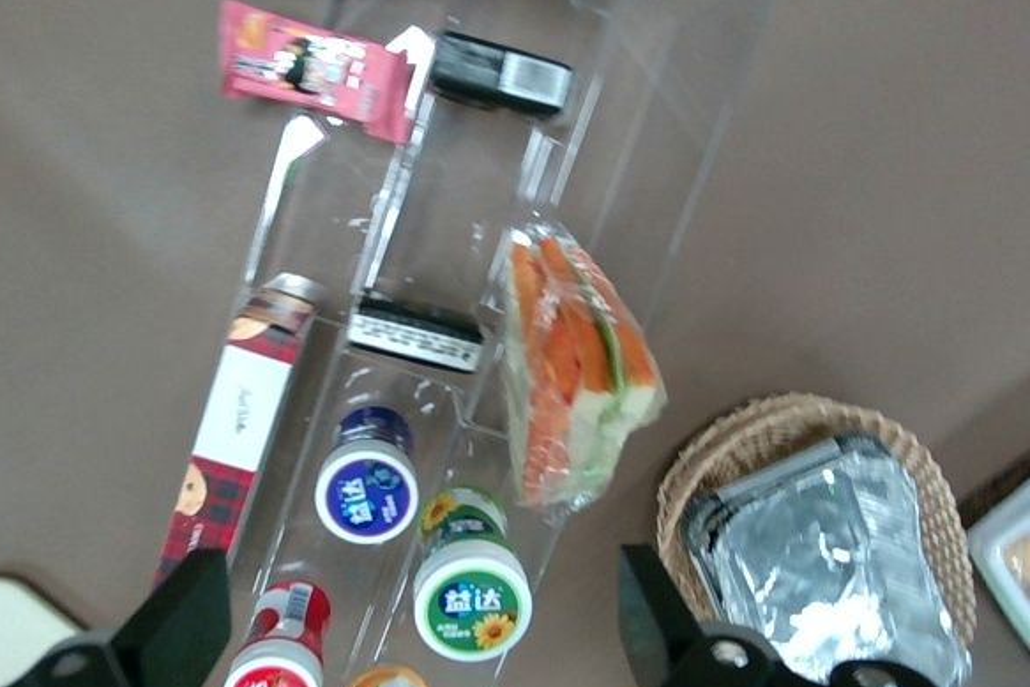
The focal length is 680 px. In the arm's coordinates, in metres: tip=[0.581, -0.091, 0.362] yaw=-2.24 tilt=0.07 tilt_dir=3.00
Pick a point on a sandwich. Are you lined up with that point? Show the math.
Sandwich: at (575, 368)
Spot straight below the gripper: (441, 335)
Gap right in the image ≈ 0.056 m
Gap up in the image ≈ 0.006 m, after correcting for the viewing angle (in raw pixels, the point is below the landing spot)
Image right, in the arm's axes = (cos(yaw), sin(yaw)) = (cos(-2.24), sin(-2.24)) = (-0.620, -0.784)
Image up, in the arm's axes = (-sin(yaw), cos(yaw)) = (0.784, -0.620)
Move = gap right × image right + gap up × image up = 0.056 × (-0.620, -0.784) + 0.006 × (0.784, -0.620) = (-0.030, -0.048) m
New position = tip + move = (0.581, -0.091) + (-0.030, -0.048) = (0.551, -0.139) m
Distance to move = √((-0.030)² + (-0.048)²) = 0.057 m
Lined up (within 0.02 m)? 0.057 ≥ 0.02, so no
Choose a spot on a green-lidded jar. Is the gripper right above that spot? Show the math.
Green-lidded jar: at (472, 594)
Spot straight below the gripper: (441, 335)
Gap right in the image ≈ 0.013 m
Gap up in the image ≈ -0.103 m
Image right, in the arm's axes = (cos(yaw), sin(yaw)) = (cos(-2.24), sin(-2.24)) = (-0.620, -0.784)
Image up, in the arm's axes = (-sin(yaw), cos(yaw)) = (0.784, -0.620)
Move = gap right × image right + gap up × image up = 0.013 × (-0.620, -0.784) + (-0.103) × (0.784, -0.620) = (-0.089, 0.054) m
New position = tip + move = (0.581, -0.091) + (-0.089, 0.054) = (0.492, -0.037) m
Distance to move = √((-0.089)² + 0.054²) = 0.104 m
Lined up (within 0.02 m)? 0.104 ≥ 0.02, so no
